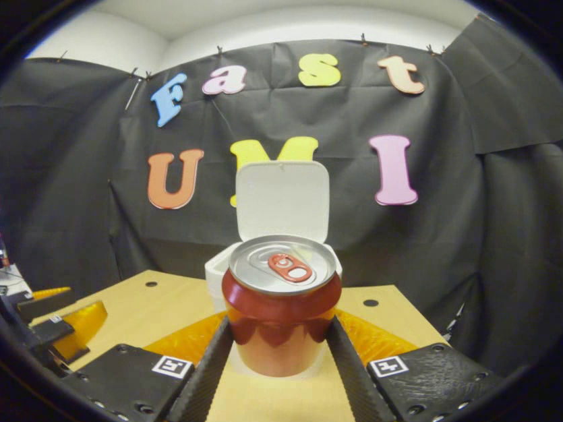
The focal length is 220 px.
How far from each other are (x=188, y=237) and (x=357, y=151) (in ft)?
2.611

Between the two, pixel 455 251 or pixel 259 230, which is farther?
pixel 455 251

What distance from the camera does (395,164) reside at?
0.700 metres

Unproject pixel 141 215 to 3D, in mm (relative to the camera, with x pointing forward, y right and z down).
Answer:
(898, -685, 19)

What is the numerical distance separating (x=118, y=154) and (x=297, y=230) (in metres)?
1.098

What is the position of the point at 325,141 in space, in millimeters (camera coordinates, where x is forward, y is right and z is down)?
(775, 167, -301)

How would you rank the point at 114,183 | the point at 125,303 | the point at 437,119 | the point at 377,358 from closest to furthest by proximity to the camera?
the point at 377,358 → the point at 125,303 → the point at 437,119 → the point at 114,183

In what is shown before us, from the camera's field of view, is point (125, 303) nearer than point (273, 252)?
No

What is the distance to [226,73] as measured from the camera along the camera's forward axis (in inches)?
33.77

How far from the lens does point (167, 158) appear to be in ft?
2.934

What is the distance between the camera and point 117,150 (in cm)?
88.2

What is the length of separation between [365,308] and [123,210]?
3.891 ft

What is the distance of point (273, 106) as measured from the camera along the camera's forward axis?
2.677 feet

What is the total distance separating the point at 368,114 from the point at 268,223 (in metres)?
0.668

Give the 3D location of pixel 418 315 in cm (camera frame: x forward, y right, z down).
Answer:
(47.9, 41.4, 35.2)

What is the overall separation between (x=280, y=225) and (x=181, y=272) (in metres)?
0.707

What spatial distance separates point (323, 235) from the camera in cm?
43.0

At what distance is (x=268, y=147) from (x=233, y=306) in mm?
791

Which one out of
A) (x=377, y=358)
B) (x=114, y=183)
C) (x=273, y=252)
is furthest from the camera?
(x=114, y=183)

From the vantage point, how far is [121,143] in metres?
0.885

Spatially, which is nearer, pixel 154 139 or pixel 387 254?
pixel 387 254

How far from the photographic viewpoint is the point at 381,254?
0.739m

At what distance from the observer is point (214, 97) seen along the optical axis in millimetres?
861
